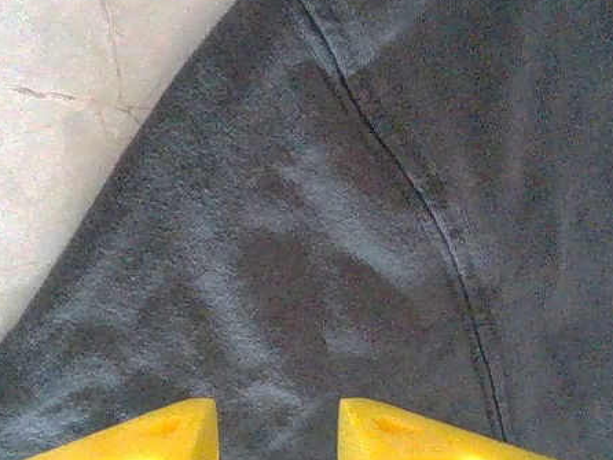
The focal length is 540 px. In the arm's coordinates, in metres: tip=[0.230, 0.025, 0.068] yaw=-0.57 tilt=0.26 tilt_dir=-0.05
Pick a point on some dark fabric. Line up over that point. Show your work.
Dark fabric: pixel (421, 187)
Where the gripper would land: (232, 294)
Gap right in the picture ≈ 0.051 m
Gap up in the picture ≈ 0.027 m
Picture right, in the arm's axes = (cos(yaw), sin(yaw)) = (cos(-0.57), sin(-0.57)) = (0.842, -0.540)
Picture up, in the arm's axes = (-sin(yaw), cos(yaw)) = (0.540, 0.842)
Move = gap right × picture right + gap up × picture up = 0.051 × (0.842, -0.540) + 0.027 × (0.540, 0.842) = (0.058, -0.005) m
New position = tip + move = (0.230, 0.025) + (0.058, -0.005) = (0.288, 0.020) m
Distance to move = √(0.058² + (-0.005)²) = 0.058 m
Lined up already (within 0.02 m)? 0.058 ≥ 0.02, so no
